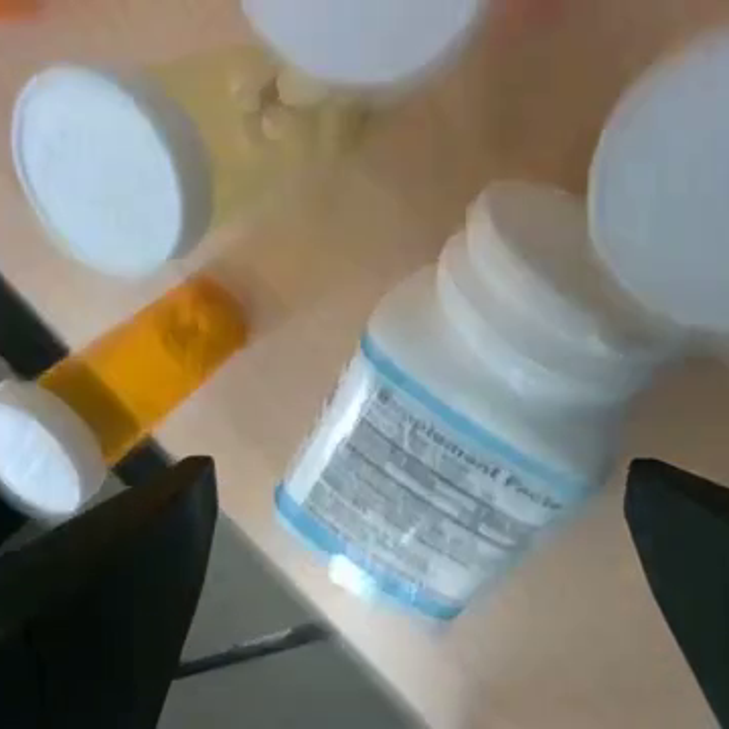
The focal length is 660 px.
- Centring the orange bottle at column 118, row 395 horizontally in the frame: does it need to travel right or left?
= right
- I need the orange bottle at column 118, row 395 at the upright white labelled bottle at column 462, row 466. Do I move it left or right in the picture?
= right
